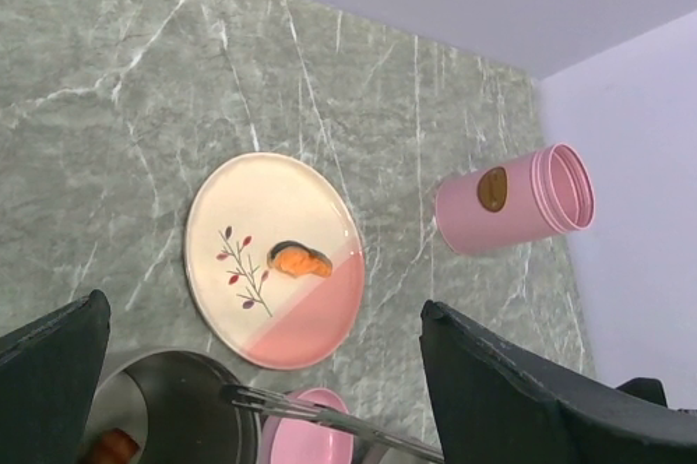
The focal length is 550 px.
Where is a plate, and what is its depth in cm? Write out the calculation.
Position in the image: (263, 200)
Edges: (274, 154), (274, 368)
Span in the image = 368 - 154 = 214 px
Physical span ≈ 20.8 cm
Distance = focal length × physical span / span in the image = 550 × 20.8 / 214 = 53.5 cm
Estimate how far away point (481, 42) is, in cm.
83.6
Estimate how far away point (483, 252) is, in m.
0.765
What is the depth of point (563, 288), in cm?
89.2
